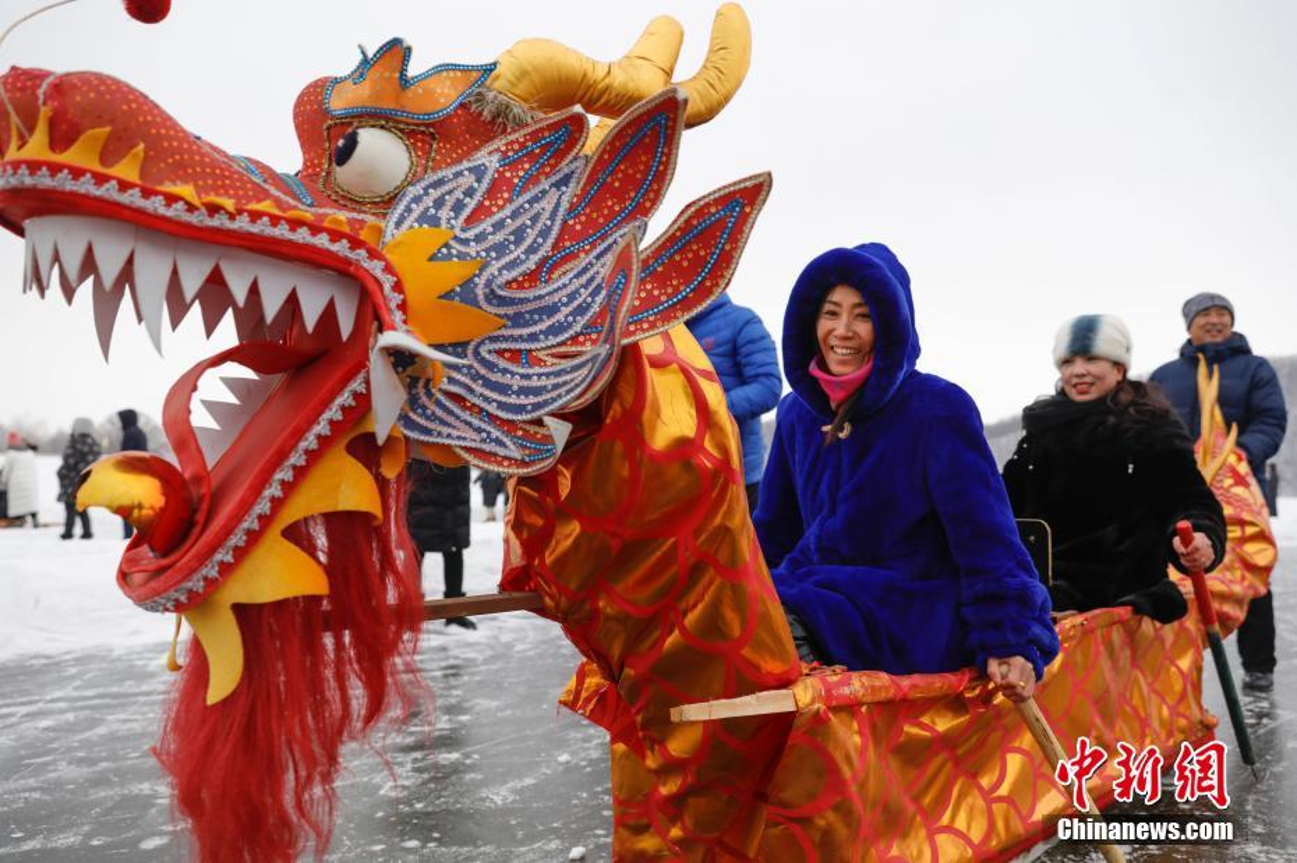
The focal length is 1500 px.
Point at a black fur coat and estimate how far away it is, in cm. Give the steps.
Location: (1110, 499)
Edges: (1057, 396), (1172, 619)
Span in pixels = sqrt((1172 - 1057)^2 + (619 - 396)^2) = 251 px
Real span ≈ 74.2 cm
Depth = focal length * real span / span in pixels = 1500 * 74.2 / 251 = 443.4 cm
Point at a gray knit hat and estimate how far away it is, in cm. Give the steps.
Location: (1094, 339)
Edges: (1055, 339), (1130, 339)
Span in pixels = 1130 - 1055 = 75 px
Real span ≈ 22.6 cm
Depth = focal length * real span / span in pixels = 1500 * 22.6 / 75 = 452.0 cm
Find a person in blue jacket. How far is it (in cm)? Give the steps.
Location: (891, 494)
Edges: (812, 264), (950, 669)
Span in pixels = sqrt((950 - 812)^2 + (669 - 264)^2) = 428 px
Real span ≈ 94.7 cm
Depth = focal length * real span / span in pixels = 1500 * 94.7 / 428 = 331.9 cm
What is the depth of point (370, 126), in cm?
267.4
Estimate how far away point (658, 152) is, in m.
2.686
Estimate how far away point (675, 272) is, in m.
2.747
